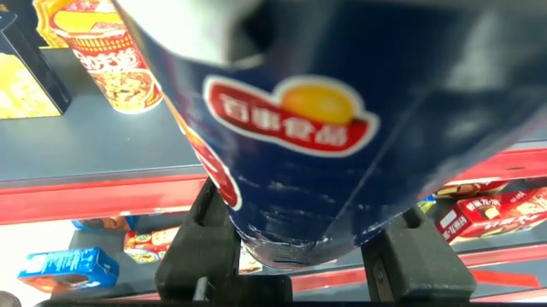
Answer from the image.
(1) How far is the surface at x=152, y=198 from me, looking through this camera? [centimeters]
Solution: 30.1 cm.
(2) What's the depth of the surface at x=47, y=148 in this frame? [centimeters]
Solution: 30.7 cm.
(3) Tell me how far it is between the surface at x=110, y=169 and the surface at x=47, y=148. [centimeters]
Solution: 8.2 cm.
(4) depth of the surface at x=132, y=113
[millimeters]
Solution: 344 mm.
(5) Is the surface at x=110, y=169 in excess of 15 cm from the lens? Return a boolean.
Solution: True
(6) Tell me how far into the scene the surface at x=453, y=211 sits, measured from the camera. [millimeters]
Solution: 645 mm.
